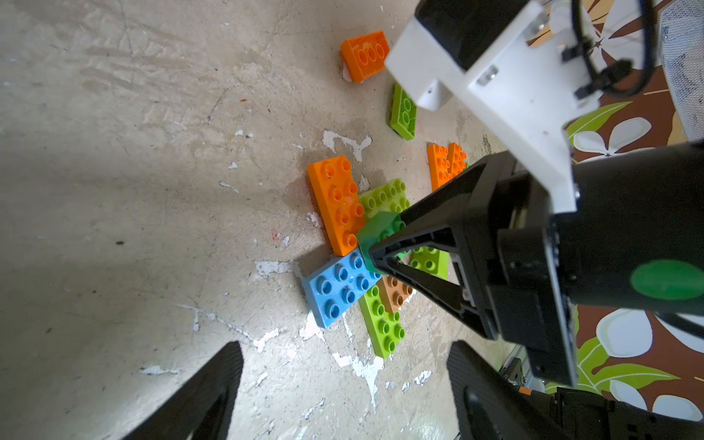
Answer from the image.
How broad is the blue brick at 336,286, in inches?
1.3 inches
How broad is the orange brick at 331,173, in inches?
1.2 inches
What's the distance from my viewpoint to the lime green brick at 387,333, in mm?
205 millimeters
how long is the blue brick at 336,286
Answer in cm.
4.7 centimeters
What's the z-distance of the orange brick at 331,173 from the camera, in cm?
17.5 centimeters
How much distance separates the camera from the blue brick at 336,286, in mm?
166 millimeters
